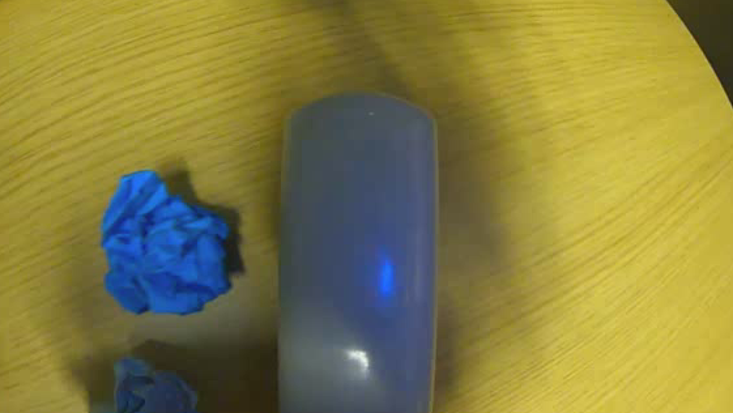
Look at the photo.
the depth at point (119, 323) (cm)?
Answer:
It's roughly 9.7 centimetres from the lens.
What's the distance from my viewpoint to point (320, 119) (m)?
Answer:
Depth: 0.086 metres.
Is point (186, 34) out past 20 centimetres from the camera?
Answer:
no
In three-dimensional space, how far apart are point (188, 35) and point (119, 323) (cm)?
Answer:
Estimated: 9.4 centimetres.
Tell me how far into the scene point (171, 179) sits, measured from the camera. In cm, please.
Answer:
It's roughly 10.2 centimetres from the lens.
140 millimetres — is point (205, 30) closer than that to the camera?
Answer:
yes
